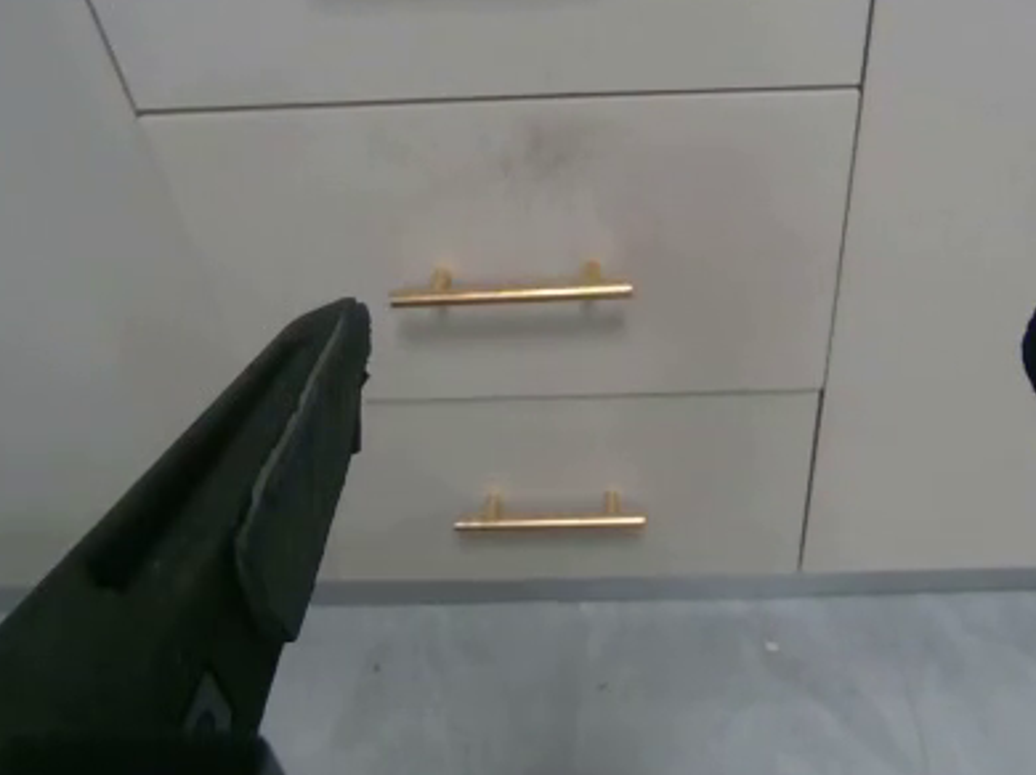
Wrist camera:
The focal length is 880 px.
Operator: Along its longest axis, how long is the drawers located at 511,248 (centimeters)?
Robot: 41.1 cm
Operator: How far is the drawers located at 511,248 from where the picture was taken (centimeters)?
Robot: 56.6 cm
